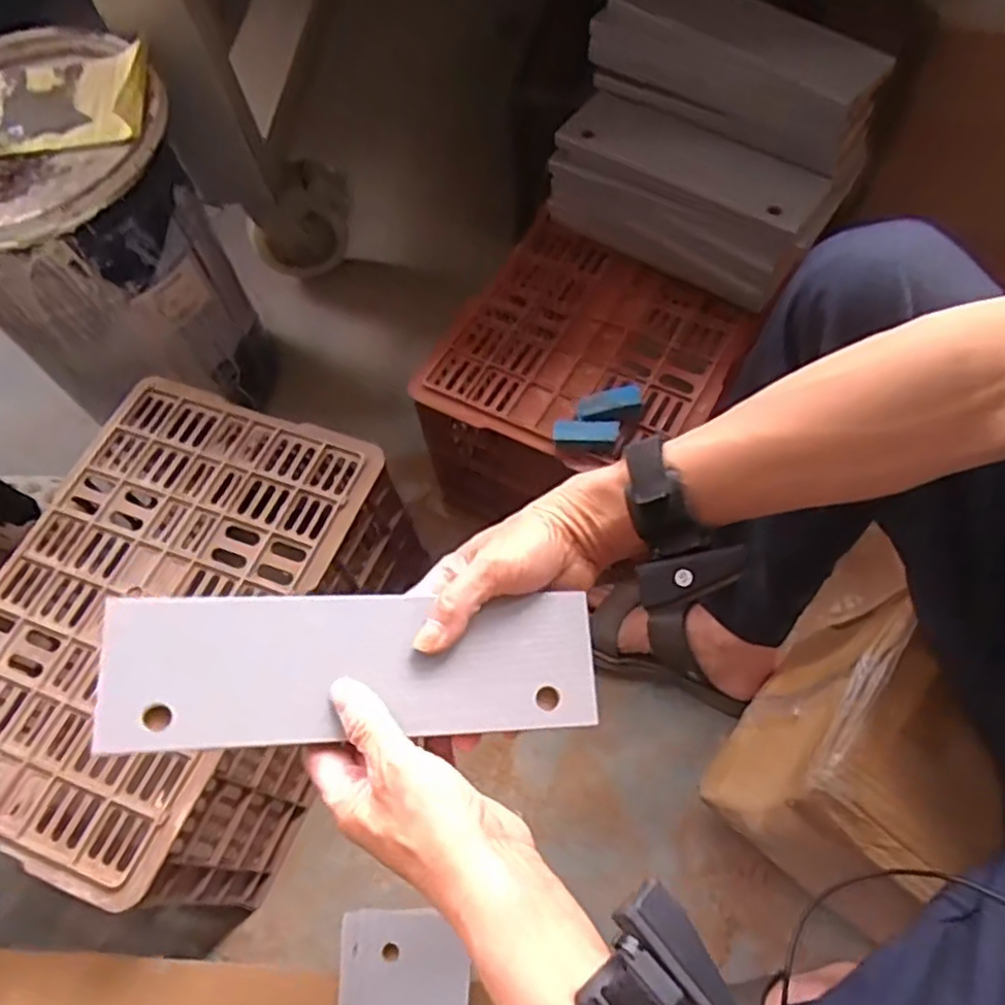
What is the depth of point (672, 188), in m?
0.724
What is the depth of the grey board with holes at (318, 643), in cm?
40.1
